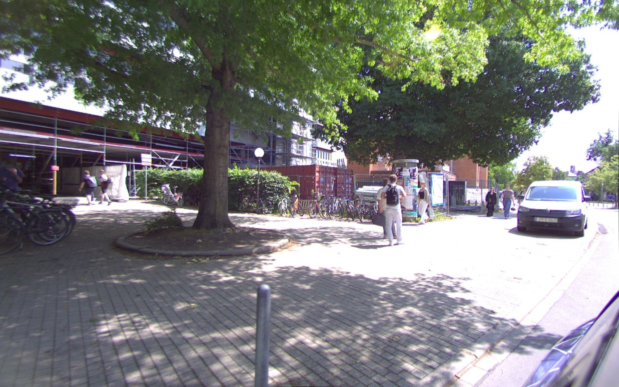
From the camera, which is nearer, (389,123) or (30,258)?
(30,258)

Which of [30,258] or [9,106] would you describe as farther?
[9,106]

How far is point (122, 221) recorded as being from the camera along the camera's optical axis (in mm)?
10834

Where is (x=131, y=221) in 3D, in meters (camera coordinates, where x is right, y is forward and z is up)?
(-5.84, 10.72, -1.03)

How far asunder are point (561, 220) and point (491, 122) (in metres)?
15.2

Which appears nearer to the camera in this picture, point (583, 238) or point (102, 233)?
point (102, 233)

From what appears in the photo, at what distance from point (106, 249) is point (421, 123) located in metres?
20.9

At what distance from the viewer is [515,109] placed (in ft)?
73.2

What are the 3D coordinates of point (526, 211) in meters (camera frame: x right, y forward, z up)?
(7.40, 10.70, -0.71)

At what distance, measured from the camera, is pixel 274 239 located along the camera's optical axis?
7.48 meters

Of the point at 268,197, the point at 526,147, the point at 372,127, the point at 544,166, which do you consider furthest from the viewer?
the point at 544,166

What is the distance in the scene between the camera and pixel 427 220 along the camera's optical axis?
1275 cm

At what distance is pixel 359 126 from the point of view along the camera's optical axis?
84.5 ft

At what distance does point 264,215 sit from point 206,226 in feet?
23.2

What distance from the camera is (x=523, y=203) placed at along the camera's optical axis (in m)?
11.0

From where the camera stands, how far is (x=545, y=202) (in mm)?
10580

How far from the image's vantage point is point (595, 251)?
803 cm

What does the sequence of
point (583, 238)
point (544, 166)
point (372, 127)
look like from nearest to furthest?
point (583, 238) < point (372, 127) < point (544, 166)

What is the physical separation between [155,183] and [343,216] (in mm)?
12459

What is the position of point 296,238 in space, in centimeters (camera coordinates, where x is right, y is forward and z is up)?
(-24, 840, -123)

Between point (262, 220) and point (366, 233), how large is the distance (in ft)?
14.6

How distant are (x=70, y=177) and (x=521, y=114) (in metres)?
32.7

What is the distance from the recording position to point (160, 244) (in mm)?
6402
